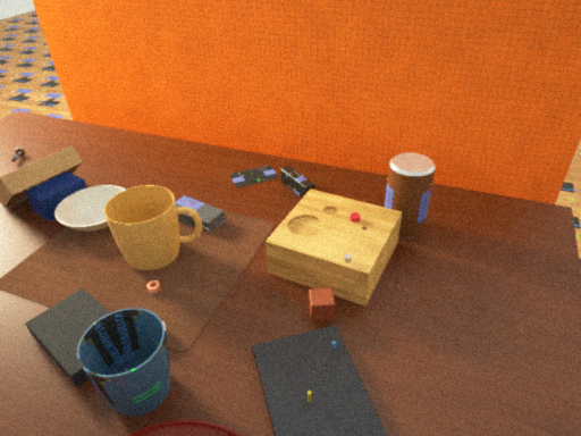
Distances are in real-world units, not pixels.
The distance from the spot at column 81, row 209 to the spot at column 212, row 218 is 25 centimetres.
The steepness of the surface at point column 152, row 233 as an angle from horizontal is 88 degrees.
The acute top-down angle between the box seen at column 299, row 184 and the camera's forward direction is 33 degrees.
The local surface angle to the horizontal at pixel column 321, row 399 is 0 degrees.
